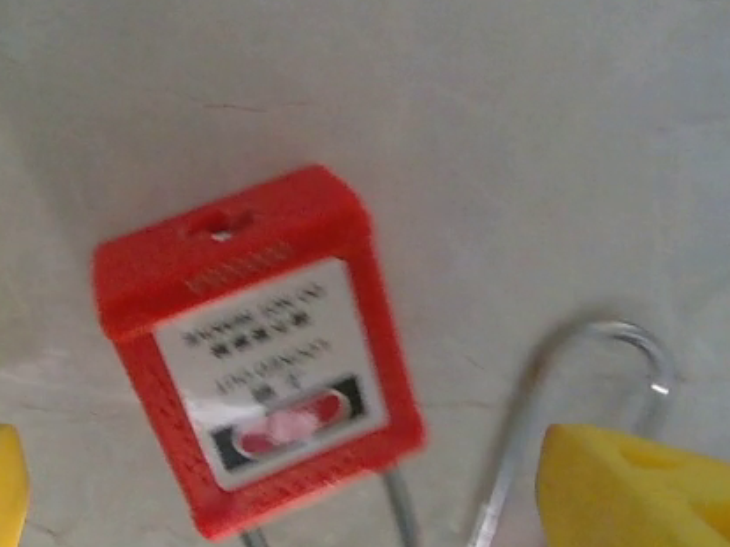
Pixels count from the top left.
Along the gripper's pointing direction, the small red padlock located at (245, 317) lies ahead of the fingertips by 0.8 centimetres.
